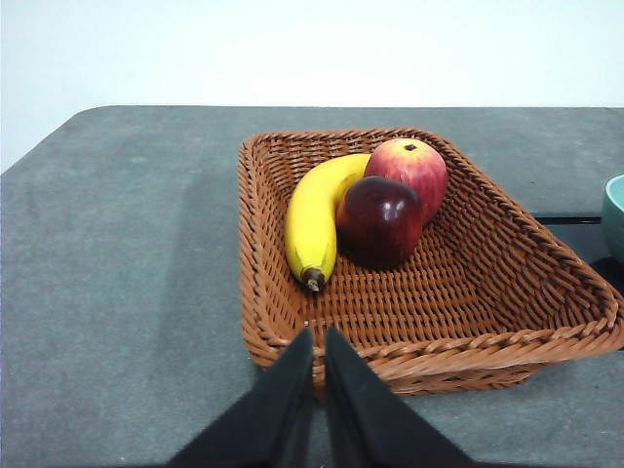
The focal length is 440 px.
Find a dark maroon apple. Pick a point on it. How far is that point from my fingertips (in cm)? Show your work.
Where the fingertips would meet: pixel (322, 340), depth ≈ 12.3 cm
Dark maroon apple: pixel (380, 210), depth ≈ 30.1 cm
Forward = object depth - fingertip depth = 30.1 - 12.3 = 17.8 cm
Right of the fingertips ≈ 4.1 cm
Down from the fingertips ≈ -4.6 cm
Total distance = √(forward² + right² + down²) = √(17.8² + 4.1² + (-4.6)²) = 18.8 cm
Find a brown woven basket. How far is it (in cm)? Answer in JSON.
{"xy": [492, 302], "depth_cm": 29.5}
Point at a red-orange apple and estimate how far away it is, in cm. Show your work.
Location: (408, 161)
Edges: (379, 146), (443, 197)
Size in the image = √((443 - 379)² + (197 - 146)²) = 82 px
True size ≈ 6.6 cm
Distance from the camera = focal length · true size / size in the image = 440 · 6.6 / 82 = 35.4 cm
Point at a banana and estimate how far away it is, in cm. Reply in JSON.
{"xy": [317, 195], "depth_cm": 34.0}
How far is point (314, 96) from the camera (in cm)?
71.0
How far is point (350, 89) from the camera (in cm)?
70.9
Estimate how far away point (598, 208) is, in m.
0.450
